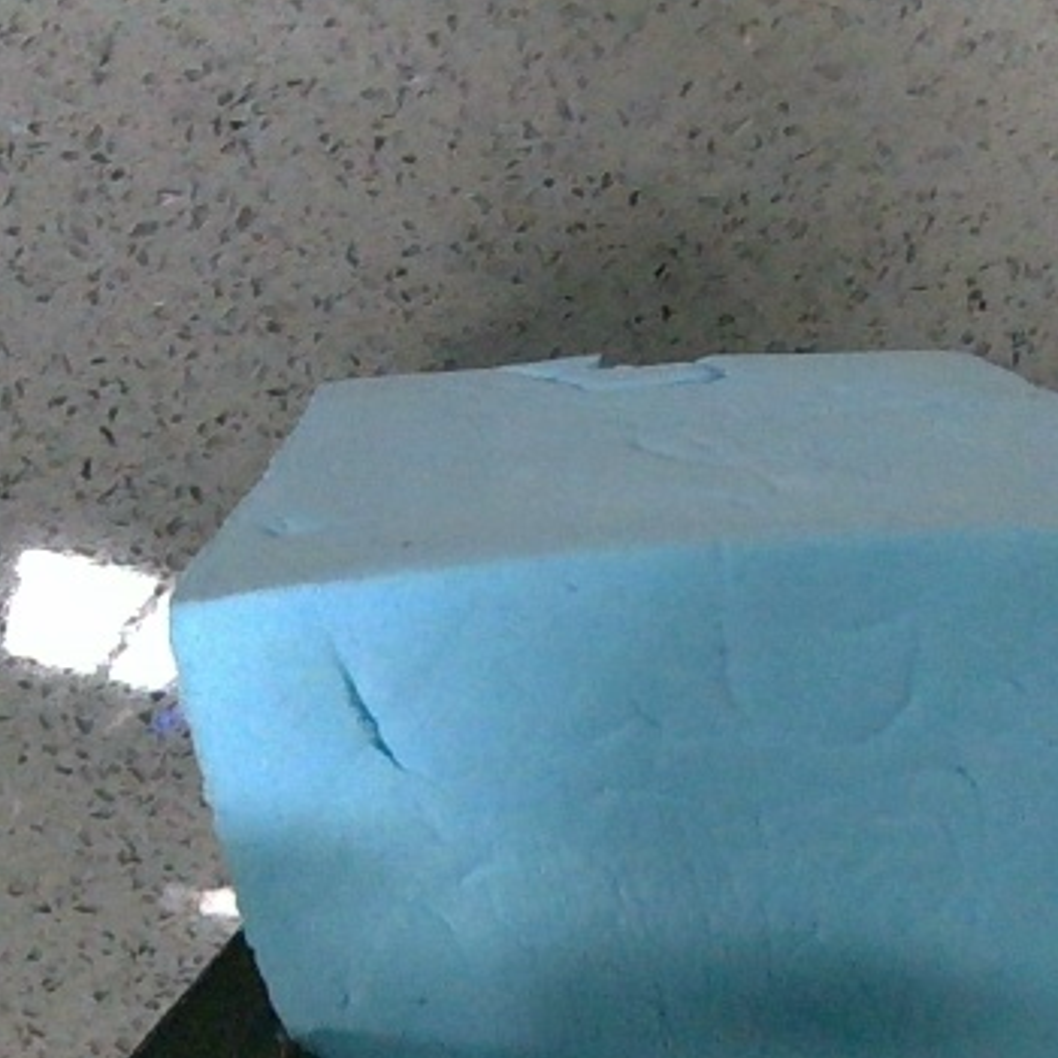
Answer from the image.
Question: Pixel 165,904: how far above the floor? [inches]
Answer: It's 0.0 inches up.

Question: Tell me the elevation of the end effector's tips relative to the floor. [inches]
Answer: I'd estimate 4.0 inches.

